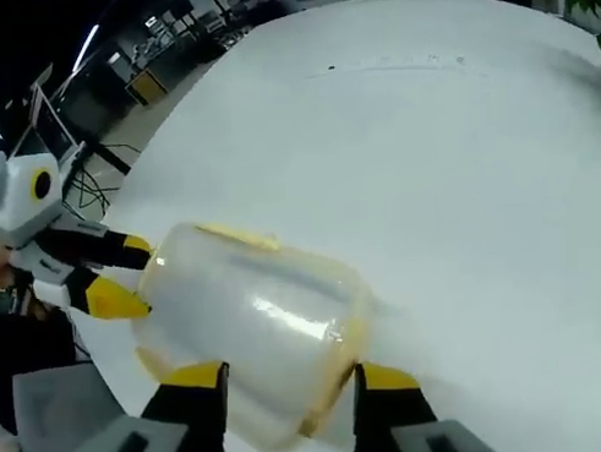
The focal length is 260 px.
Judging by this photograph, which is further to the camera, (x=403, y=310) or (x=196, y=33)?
(x=196, y=33)

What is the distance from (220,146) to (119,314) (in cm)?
30.4

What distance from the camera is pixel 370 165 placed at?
0.801 feet

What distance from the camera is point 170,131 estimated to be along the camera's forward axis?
1.774 feet

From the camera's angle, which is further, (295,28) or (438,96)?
(295,28)

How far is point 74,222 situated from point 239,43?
35.57 inches

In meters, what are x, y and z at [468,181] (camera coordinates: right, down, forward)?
(0.150, -0.041, 0.193)

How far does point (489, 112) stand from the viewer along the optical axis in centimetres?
21.6

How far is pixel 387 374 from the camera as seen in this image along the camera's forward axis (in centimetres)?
8.9

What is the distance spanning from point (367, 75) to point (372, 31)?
0.218m

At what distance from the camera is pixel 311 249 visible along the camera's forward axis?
0.224 meters

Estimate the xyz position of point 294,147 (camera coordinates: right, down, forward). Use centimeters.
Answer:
(-0.7, -9.5, 30.4)

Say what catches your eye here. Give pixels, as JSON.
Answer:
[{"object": "container", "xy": [250, 312]}]

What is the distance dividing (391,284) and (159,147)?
569mm

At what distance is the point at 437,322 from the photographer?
0.504ft

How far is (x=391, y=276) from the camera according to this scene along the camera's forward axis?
185 mm

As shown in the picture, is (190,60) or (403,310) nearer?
(403,310)

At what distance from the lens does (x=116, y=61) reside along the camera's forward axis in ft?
11.328
